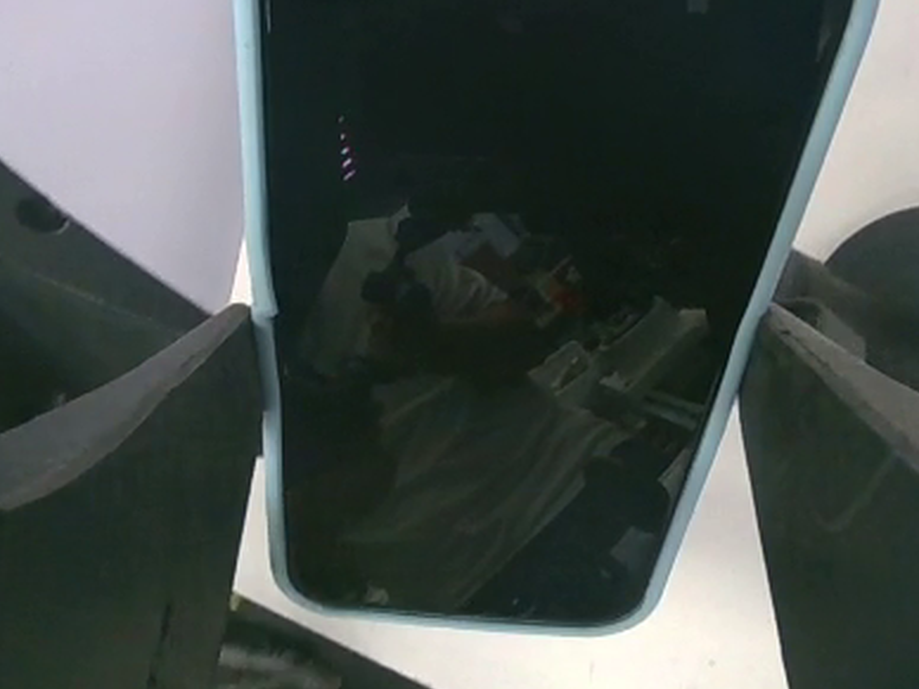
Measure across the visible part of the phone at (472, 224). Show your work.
Physical size ≈ 7.4 cm
Opposite edges: (247, 198), (783, 262)
Apparent size = √((783 - 247)² + (262 - 198)²) = 540 px
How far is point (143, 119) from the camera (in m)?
0.80
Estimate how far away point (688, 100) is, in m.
0.11
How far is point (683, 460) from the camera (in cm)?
15.1
